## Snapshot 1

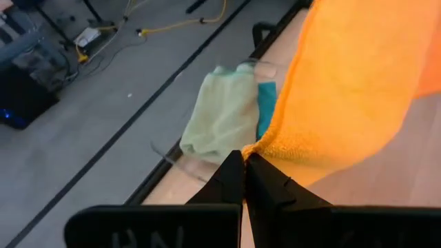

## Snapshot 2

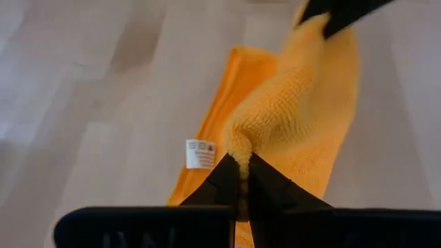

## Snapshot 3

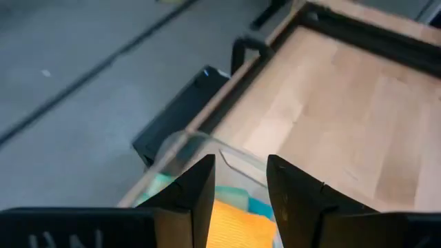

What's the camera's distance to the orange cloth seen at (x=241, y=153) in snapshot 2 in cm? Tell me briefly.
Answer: Maybe 10cm.
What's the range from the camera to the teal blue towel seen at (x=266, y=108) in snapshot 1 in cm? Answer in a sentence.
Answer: The camera is 42cm from the teal blue towel seen at (x=266, y=108) in snapshot 1.
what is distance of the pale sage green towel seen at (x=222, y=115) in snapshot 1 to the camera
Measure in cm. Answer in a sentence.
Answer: The pale sage green towel seen at (x=222, y=115) in snapshot 1 sits about 41cm away.
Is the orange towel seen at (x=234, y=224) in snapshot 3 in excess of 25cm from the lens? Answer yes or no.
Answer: no
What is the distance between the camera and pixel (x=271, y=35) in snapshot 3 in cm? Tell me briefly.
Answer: 46cm, roughly.
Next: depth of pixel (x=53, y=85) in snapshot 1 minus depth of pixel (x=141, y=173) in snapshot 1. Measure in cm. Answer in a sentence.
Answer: Pixel (x=53, y=85) in snapshot 1 is 99cm farther back.
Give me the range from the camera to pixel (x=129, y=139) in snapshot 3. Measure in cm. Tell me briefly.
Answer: Looks like 131cm.
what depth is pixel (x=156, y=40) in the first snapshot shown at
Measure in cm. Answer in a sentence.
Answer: Pixel (x=156, y=40) in the first snapshot shown sits about 263cm away.
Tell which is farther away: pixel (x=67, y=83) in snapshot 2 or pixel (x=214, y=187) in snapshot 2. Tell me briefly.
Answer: Pixel (x=67, y=83) in snapshot 2.
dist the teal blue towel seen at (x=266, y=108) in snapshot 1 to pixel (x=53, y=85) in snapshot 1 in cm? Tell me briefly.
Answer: Best guess: 298cm.
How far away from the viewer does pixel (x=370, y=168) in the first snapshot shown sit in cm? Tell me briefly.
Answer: 37cm.
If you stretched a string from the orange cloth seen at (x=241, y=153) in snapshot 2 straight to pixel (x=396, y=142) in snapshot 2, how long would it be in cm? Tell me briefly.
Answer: Around 15cm.
